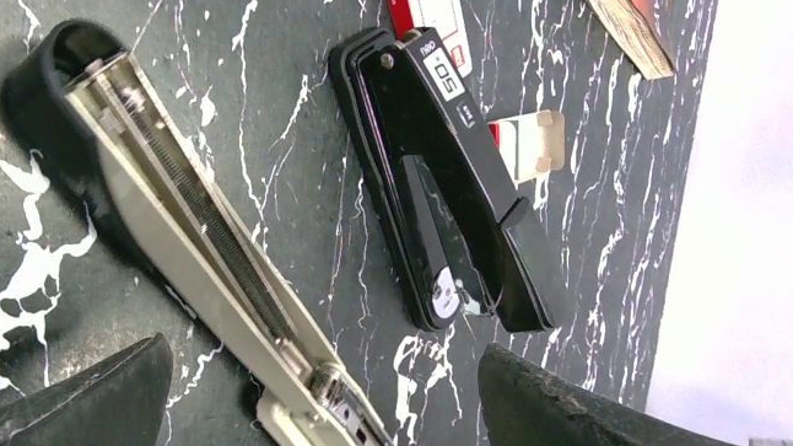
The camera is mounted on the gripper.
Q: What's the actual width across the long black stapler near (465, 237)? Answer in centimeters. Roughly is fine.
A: 6
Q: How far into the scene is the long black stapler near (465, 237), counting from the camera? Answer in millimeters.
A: 235
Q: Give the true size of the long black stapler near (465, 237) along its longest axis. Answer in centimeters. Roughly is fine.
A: 13
